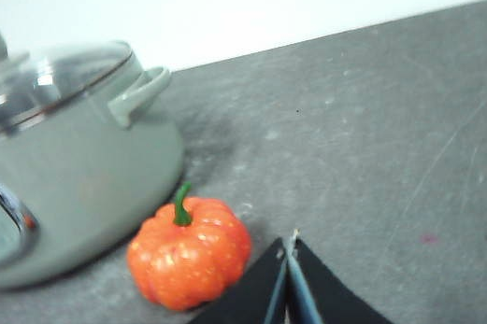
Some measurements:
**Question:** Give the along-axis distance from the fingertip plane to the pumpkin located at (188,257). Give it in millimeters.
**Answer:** 119 mm

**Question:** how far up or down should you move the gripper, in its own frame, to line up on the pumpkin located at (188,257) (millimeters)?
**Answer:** 81 mm down

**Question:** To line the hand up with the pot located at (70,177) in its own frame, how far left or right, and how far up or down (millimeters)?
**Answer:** 165 mm left / 53 mm down

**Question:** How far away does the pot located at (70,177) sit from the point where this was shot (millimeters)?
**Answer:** 324 mm

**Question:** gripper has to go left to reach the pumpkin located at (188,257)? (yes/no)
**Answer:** yes

